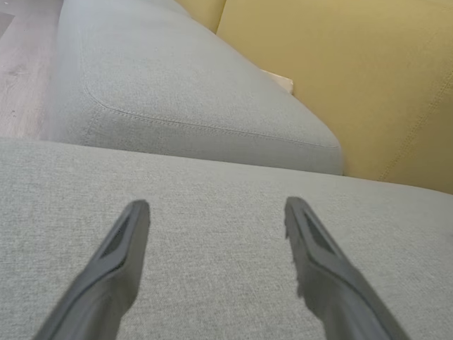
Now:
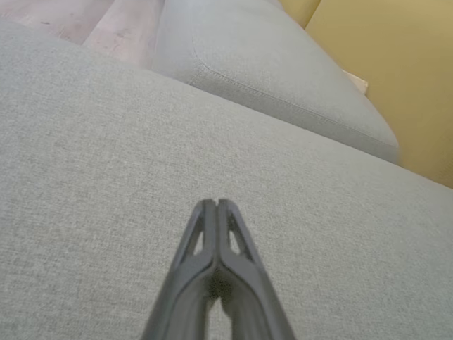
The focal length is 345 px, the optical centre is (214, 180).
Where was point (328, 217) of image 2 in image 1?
[299, 336]
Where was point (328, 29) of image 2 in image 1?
[240, 29]
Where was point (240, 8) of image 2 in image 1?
[139, 24]
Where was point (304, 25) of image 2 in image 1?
[215, 29]
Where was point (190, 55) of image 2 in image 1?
[82, 95]
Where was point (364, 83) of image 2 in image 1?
[288, 81]
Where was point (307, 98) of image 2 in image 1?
[233, 118]
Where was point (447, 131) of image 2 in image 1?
[387, 120]
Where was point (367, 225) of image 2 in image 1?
hidden
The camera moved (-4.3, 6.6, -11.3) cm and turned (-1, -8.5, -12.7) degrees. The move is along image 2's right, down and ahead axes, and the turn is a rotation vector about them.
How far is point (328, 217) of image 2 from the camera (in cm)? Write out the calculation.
In image 1: (299, 336)
Lens distortion: small
Corrected for the turn = (299, 336) rotated by (1, 8.5, 12.7) degrees = (316, 356)
Parallax in y = 356 - 217 = 139 px
Pixels from centre = 356 - 180 = 176 px
Depth = (focal length * move down - pixels from centre * move ahead) / parallax = (345 * 6.6 - 176 * (-11.3)) / 139 = (2277 - (-1988.8)) / 139 = 4265.8 / 139 = 30.7 cm
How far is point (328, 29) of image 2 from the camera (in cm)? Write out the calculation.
In image 1: (240, 29)
Lens distortion: small
Corrected for the turn = (240, 29) rotated by (1, 8.5, 12.7) degrees = (327, 33)
Parallax in y = 33 - 29 = 4 px, too small to triangulate
Depth ≈ 140.1 cm
